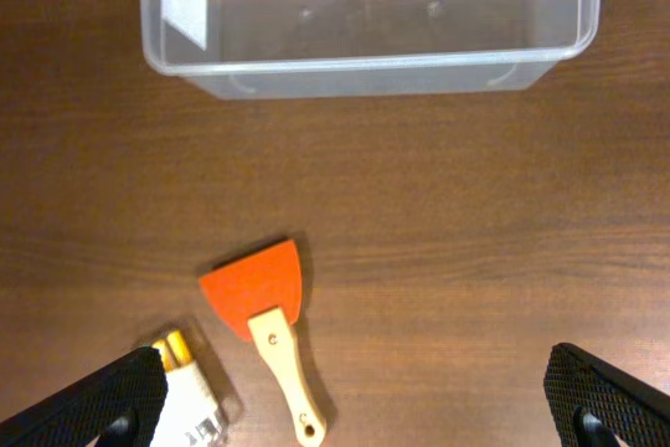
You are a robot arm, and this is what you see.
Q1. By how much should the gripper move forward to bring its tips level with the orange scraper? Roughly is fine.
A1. 235 mm

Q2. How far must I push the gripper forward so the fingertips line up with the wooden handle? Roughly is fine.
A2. 213 mm

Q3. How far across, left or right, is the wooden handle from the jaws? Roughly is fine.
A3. Left: 77 mm

